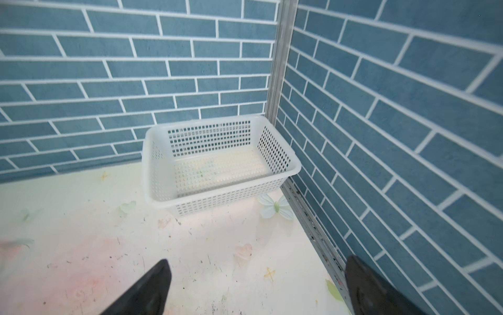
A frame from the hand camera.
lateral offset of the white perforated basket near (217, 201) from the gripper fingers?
Around 3.2 in to the left.
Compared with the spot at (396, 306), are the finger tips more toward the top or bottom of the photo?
The finger tips are nearer the top of the photo than the spot at (396, 306).
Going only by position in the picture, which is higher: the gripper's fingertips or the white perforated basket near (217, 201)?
In the picture, the white perforated basket near (217, 201) appears higher than the gripper's fingertips.
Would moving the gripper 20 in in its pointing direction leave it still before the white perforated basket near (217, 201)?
no
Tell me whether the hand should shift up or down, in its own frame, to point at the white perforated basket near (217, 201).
It's down.
